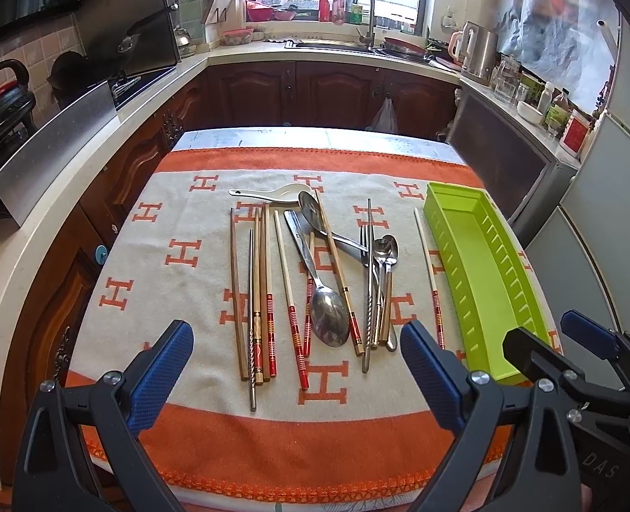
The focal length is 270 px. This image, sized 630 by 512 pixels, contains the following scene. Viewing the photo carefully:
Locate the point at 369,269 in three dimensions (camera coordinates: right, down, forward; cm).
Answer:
(6.5, 1.6, 31.5)

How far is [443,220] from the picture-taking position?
327mm

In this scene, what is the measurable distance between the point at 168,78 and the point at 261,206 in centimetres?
59.5

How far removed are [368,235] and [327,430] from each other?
24.0 centimetres

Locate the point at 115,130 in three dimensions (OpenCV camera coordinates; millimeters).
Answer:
(-369, -232, 350)

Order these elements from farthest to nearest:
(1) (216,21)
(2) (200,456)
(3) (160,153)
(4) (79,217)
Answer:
1. (1) (216,21)
2. (3) (160,153)
3. (4) (79,217)
4. (2) (200,456)

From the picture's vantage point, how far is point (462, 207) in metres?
0.403

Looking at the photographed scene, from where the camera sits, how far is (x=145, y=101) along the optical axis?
0.436 metres

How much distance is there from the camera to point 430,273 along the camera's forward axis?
323mm

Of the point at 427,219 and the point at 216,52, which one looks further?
the point at 216,52

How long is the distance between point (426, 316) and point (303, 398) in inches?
6.59

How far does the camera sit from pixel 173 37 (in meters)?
0.587

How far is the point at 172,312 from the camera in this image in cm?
26.5

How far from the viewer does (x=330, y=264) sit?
1.064 ft

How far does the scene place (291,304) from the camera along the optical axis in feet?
0.928

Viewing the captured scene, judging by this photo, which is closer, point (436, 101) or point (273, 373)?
point (273, 373)

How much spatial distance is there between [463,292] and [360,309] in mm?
127

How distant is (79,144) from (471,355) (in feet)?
2.244

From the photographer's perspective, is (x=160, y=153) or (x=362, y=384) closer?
(x=362, y=384)

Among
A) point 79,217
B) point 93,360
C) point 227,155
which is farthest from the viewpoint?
point 227,155

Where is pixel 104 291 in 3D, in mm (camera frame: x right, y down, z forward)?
(-274, 51, 265)

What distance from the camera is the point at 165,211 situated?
360 mm

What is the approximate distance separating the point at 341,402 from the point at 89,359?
28.8 centimetres
